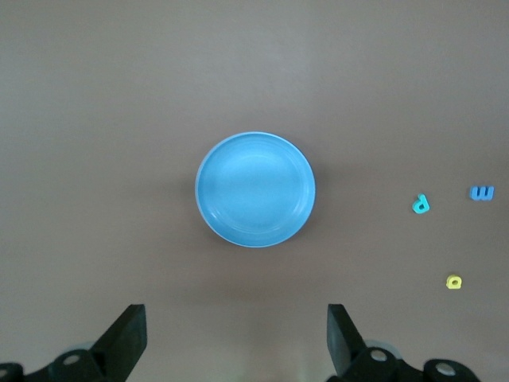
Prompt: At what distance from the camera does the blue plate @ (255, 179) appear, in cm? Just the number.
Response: 52.0

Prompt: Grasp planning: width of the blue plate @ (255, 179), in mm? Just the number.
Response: 196

